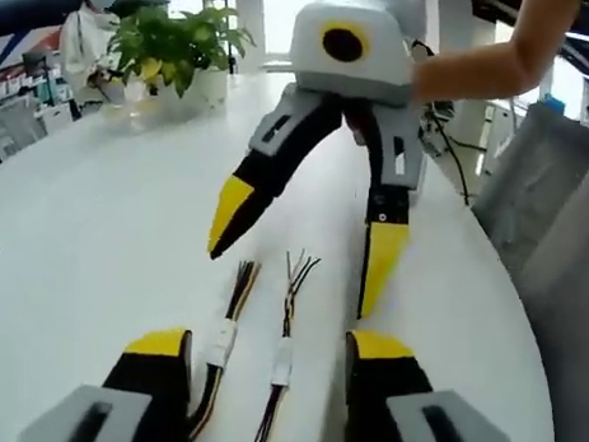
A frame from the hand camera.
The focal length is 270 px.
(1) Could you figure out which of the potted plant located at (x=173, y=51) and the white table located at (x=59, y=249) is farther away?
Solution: the potted plant
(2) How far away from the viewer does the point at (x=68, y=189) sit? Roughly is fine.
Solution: 31 centimeters
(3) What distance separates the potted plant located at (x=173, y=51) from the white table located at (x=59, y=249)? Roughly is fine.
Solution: 50 centimeters
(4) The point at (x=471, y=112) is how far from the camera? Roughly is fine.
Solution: 282 centimeters
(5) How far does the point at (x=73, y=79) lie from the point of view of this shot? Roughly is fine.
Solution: 87 centimeters
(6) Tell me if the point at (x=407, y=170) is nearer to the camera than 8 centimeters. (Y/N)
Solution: N
